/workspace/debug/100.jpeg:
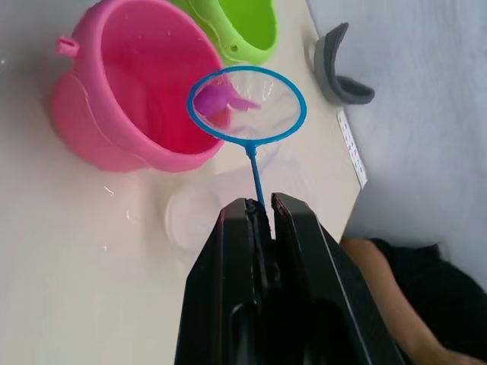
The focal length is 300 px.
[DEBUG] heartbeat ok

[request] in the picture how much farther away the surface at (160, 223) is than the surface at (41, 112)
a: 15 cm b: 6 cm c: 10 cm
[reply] b
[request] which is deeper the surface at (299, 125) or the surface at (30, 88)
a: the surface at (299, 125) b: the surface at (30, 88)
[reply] b
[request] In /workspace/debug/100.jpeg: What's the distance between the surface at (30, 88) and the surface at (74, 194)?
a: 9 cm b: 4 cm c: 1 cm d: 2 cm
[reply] a
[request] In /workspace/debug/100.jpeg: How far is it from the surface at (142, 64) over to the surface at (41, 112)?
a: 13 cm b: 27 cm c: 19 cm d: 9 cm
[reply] d
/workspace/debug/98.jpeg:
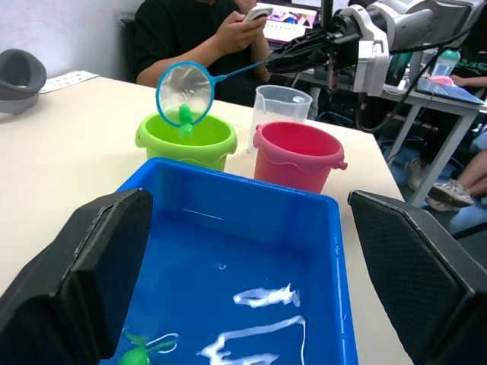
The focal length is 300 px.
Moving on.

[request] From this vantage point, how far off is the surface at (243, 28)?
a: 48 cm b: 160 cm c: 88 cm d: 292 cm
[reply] c
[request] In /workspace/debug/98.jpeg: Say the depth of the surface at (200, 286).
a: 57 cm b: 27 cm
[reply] b
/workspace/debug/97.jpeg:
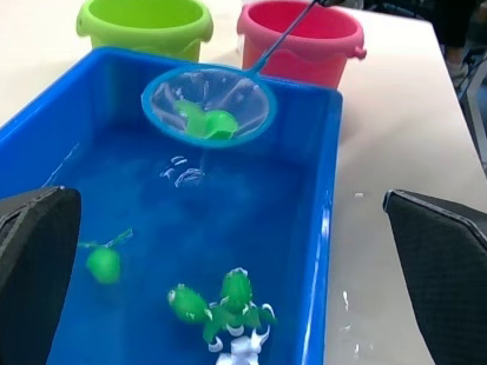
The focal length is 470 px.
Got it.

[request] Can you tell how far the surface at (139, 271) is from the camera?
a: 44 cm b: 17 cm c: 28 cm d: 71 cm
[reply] c
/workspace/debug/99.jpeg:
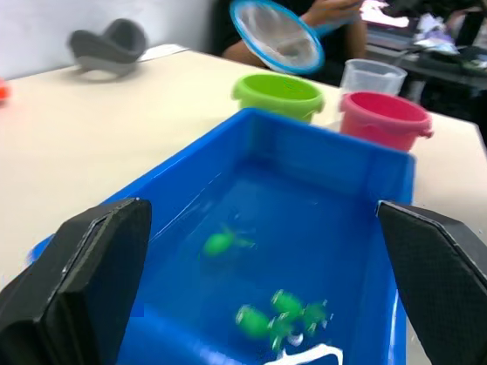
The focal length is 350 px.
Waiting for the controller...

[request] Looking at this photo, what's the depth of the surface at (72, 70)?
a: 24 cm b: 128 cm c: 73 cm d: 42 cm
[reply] c
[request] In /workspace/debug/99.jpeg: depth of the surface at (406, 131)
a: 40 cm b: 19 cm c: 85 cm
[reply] a
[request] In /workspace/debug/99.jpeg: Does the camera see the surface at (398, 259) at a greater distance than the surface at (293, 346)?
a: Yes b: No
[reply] b
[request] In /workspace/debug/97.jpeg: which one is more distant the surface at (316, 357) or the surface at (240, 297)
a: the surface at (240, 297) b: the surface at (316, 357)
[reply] a
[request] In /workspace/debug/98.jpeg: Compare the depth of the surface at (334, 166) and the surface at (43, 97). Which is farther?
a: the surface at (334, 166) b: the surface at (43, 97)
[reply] b
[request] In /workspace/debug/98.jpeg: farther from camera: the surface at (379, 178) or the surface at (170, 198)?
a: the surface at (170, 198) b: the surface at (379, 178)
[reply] b
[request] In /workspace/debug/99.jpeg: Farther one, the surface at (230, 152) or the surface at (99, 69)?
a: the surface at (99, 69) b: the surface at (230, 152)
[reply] a
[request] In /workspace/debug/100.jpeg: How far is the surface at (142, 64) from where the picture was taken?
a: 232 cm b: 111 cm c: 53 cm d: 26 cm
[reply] d
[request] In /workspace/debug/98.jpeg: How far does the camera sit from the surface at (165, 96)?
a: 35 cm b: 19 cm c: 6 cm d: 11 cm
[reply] a
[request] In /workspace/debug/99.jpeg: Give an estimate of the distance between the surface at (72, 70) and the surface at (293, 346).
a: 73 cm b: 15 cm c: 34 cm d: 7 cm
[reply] a
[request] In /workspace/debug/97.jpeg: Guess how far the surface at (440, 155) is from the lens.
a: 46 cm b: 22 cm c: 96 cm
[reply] a
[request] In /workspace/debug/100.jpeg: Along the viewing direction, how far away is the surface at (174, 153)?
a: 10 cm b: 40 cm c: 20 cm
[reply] c
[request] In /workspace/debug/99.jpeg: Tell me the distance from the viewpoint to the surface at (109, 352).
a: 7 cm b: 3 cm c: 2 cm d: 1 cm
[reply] a
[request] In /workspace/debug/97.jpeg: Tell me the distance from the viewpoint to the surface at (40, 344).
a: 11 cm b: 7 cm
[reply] b
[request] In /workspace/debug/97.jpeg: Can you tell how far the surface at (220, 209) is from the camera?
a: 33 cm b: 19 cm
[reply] a
